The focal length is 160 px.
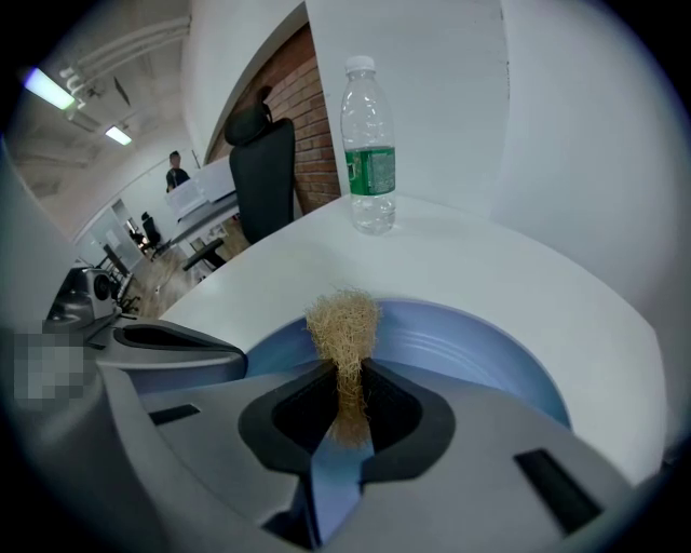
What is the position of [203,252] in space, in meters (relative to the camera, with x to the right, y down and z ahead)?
(-0.675, -0.115, 0.604)

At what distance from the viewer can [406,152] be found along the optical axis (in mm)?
266

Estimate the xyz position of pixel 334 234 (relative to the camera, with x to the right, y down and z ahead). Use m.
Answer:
(-0.024, -0.067, 0.253)

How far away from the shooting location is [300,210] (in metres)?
1.09

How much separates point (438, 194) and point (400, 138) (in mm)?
135

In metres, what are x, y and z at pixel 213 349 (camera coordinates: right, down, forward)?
(-0.085, 0.045, 0.080)

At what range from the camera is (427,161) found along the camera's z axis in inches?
9.85

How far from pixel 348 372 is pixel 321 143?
87.4 cm

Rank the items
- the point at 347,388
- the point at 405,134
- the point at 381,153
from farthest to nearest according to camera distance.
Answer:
1. the point at 405,134
2. the point at 381,153
3. the point at 347,388

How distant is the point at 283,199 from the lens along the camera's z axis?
484mm

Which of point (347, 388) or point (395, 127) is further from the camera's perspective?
point (395, 127)

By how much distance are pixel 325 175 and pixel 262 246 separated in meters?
0.66

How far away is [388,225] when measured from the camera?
0.22 meters

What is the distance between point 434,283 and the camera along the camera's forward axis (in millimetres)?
158

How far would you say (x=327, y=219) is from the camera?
293 millimetres

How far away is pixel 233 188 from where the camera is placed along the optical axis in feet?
3.11

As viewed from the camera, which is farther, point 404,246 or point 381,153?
point 404,246

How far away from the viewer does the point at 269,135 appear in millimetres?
399

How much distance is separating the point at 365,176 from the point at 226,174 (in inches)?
49.71

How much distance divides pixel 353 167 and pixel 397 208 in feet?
0.45

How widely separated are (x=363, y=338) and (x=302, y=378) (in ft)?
0.14

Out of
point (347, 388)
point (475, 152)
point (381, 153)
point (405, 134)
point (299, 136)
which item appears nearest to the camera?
point (347, 388)

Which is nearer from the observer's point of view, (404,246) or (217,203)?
(404,246)
